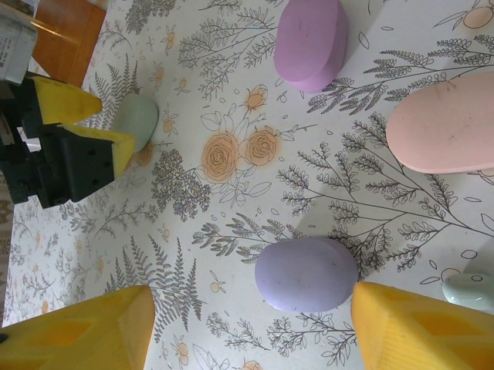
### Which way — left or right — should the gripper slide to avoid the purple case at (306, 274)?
Left

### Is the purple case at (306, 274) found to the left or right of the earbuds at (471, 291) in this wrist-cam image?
Left

